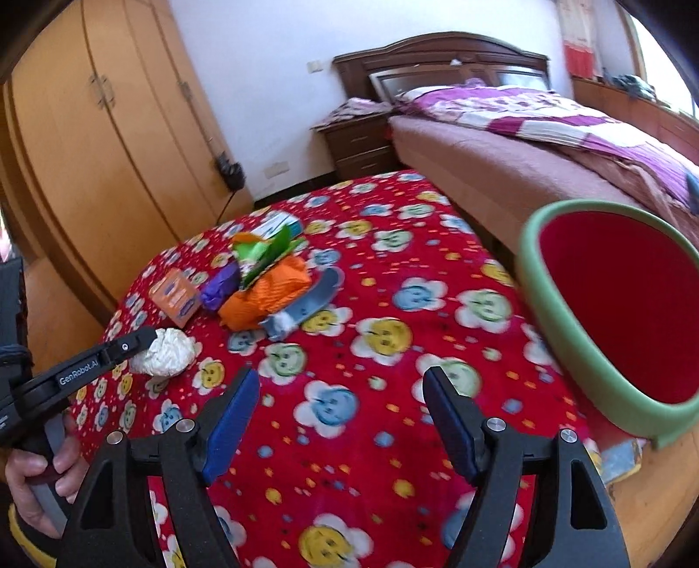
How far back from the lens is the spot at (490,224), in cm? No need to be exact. 83 centimetres
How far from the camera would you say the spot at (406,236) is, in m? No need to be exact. 0.25 metres
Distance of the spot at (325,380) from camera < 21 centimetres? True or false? True
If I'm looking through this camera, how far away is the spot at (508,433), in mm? 64 millimetres
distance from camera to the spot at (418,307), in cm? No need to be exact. 19 centimetres
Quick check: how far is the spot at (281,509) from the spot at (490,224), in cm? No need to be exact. 99 centimetres
